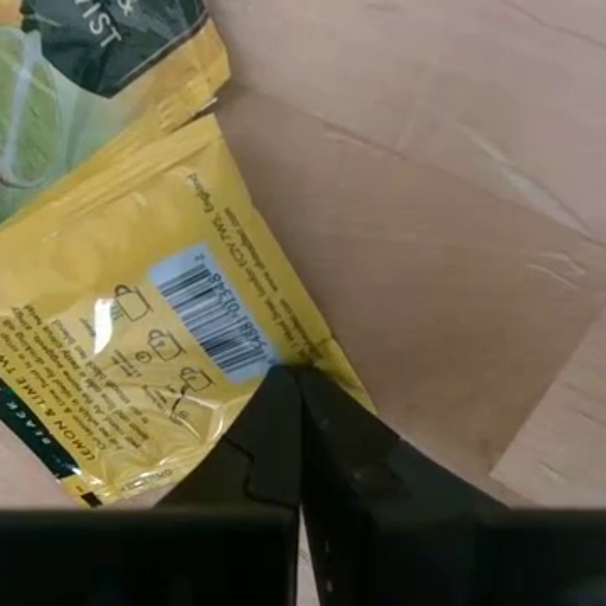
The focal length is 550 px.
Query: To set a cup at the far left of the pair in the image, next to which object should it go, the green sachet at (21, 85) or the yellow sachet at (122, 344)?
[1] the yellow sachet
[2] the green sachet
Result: [2]
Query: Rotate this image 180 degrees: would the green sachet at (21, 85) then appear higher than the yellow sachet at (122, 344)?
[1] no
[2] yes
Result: [1]
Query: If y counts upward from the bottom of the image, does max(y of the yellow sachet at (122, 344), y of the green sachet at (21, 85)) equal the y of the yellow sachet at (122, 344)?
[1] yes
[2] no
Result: [2]
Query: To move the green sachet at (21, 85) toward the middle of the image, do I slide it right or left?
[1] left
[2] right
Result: [2]
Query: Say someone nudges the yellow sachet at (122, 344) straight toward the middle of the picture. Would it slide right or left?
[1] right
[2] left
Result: [1]
